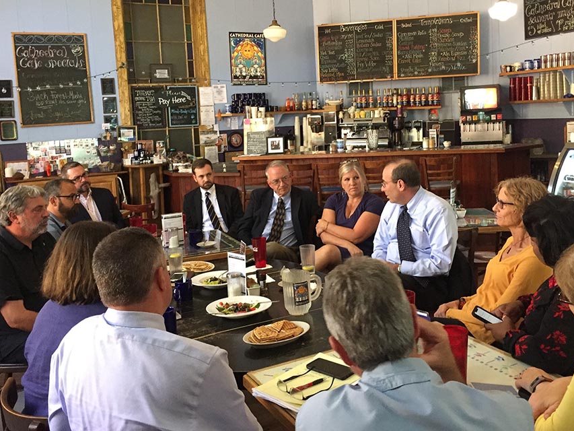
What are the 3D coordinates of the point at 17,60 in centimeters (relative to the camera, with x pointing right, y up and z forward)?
(-383, 219, 931)

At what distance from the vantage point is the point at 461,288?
3.91 metres

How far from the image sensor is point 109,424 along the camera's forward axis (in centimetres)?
174

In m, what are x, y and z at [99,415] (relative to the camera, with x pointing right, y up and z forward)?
(-0.50, -0.54, 1.76)

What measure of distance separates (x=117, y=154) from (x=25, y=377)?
7.85 metres

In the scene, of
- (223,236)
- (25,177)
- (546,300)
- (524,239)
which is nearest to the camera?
(546,300)

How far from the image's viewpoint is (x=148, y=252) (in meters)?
1.89

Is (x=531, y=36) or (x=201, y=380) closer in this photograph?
(x=201, y=380)

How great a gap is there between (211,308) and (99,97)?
302 inches

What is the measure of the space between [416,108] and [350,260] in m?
9.23

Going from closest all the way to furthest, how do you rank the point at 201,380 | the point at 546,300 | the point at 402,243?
1. the point at 201,380
2. the point at 546,300
3. the point at 402,243

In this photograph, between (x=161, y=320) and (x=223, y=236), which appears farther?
(x=223, y=236)

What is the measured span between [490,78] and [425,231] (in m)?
6.77

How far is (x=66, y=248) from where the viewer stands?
7.66 ft

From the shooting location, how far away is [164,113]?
10.4 m

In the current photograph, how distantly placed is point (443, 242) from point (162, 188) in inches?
266

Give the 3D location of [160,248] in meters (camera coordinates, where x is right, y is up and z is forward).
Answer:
(-0.38, -0.10, 1.95)

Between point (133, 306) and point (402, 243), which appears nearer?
point (133, 306)

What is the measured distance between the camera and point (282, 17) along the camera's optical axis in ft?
35.9

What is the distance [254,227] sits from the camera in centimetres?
541

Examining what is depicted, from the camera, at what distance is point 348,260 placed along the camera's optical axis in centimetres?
156

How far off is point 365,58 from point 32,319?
8.27 meters

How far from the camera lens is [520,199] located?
3.19m
